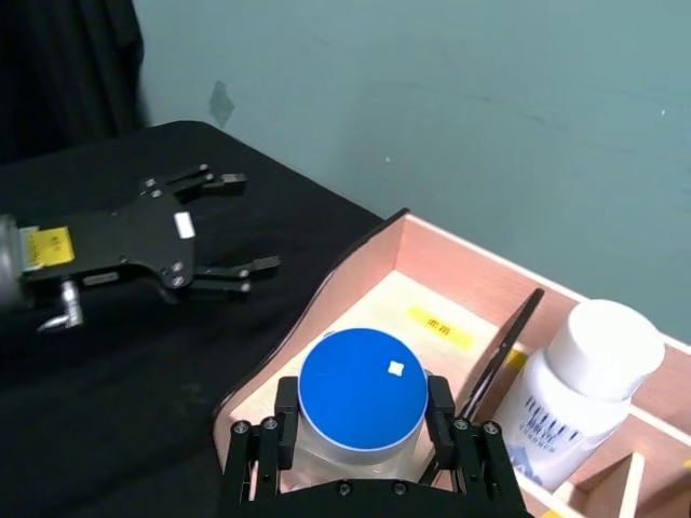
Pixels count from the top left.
What is the distance between the camera and pixel (276,213)?
54.8 centimeters.

Say how far pixel (356,164) is from pixel (86,192).
35.7 centimeters.

Not the pixel distance, the real one: how far is pixel (669,60) from pixel (256,19)?
46.7 centimeters.

From where this photo was taken, how far away is pixel (669,60)?
30.5 centimeters.

